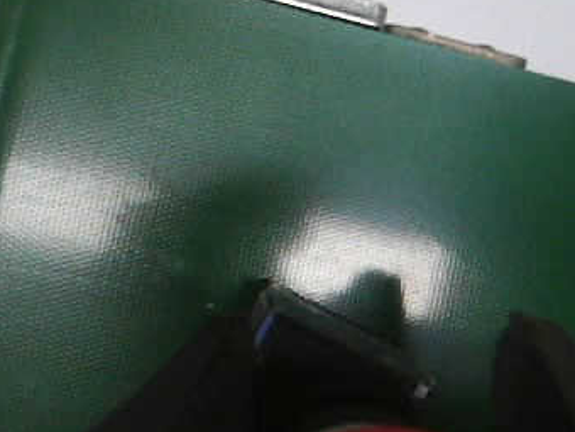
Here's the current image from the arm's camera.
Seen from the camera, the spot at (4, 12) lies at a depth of 173 millimeters.
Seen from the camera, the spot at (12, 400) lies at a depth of 170 millimeters.
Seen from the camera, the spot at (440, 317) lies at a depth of 175 millimeters.
